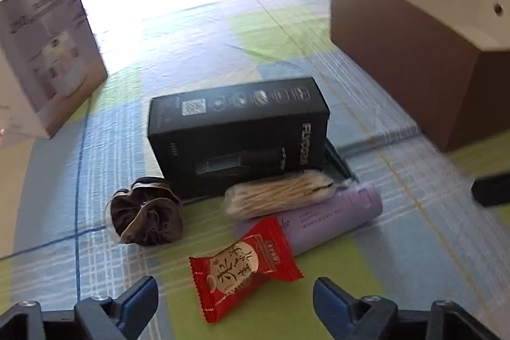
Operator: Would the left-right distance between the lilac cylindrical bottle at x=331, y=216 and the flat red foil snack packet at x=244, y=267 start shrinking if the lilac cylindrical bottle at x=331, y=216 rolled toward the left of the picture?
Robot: yes
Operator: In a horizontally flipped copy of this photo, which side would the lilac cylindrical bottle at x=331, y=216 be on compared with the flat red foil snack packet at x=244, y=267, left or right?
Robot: left
